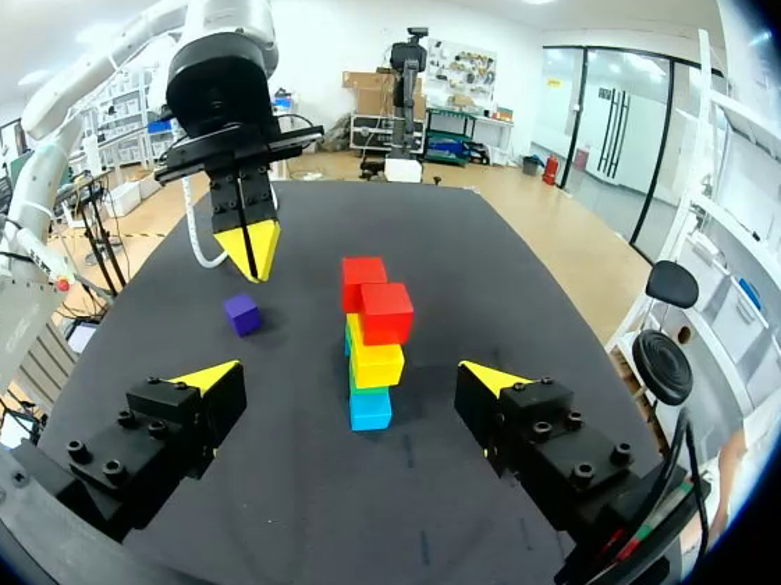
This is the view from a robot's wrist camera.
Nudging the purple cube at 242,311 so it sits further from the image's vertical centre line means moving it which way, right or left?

left

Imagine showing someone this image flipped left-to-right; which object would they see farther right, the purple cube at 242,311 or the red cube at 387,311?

the purple cube

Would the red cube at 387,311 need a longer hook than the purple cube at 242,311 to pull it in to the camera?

no

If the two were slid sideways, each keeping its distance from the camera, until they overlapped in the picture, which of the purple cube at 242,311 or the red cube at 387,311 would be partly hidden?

the purple cube

